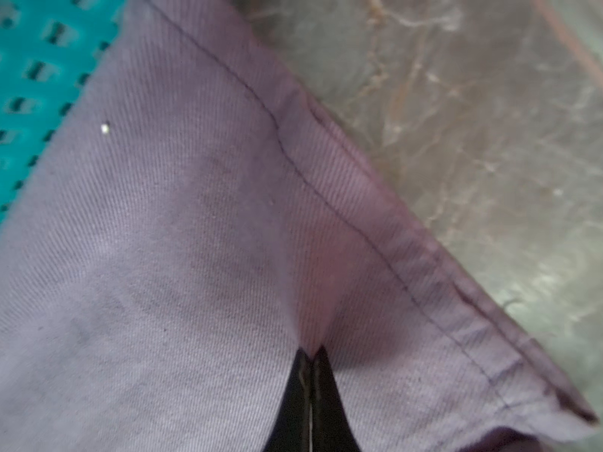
**Question:** Is the cloth at (184, 254) nearer the camera than the surface at (516, 40) is? Write 1 for yes and 0 for no.
**Answer:** 0

**Question:** Quick check: how far is the cloth at (184, 254) from the surface at (270, 44)? Give it in mm. Reply in plain English.
**Answer:** Approximately 77 mm.

**Question:** What's the camera depth reading for the surface at (498, 288)? Give it in mm. Reply in plain English.
**Answer:** About 82 mm.

**Question:** camera to the surface at (153, 214) distance pls
Give it in mm. Reply in plain English.
**Answer:** Close to 96 mm.

**Question:** hey which is further back, the surface at (530, 193) or the surface at (122, 312)
Reply in plain English.
**Answer:** The surface at (122, 312).

